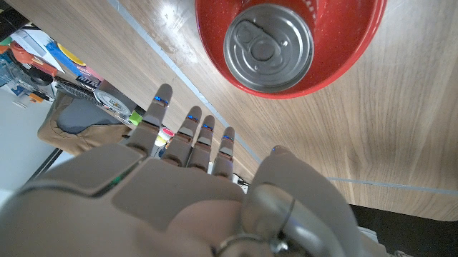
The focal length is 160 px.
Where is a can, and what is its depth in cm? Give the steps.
Pixel: (269, 38)
Endpoints: (224, 48), (313, 48)
Size in pixels = 313 - 224 = 89 px
Real size ≈ 6.6 cm
Depth = focal length * real size / size in pixels = 160 * 6.6 / 89 = 11.9 cm
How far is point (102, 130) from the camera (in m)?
1.344
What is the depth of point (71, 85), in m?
0.863
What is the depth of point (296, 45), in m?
0.114
